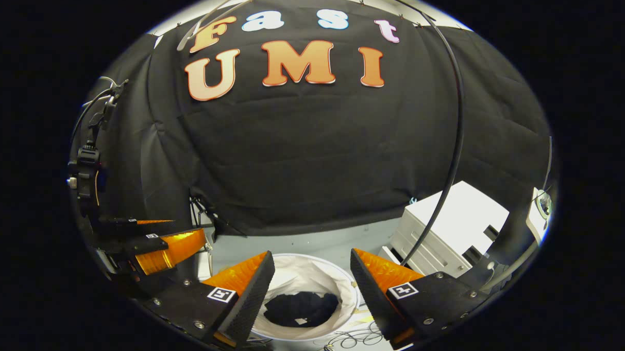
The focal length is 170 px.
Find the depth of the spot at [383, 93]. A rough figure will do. approximately 76 centimeters
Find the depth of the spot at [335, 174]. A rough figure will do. approximately 94 centimeters
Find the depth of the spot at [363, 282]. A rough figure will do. approximately 10 centimeters
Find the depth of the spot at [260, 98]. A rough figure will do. approximately 67 centimeters
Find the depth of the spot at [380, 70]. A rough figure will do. approximately 69 centimeters
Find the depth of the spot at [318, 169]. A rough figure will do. approximately 90 centimeters
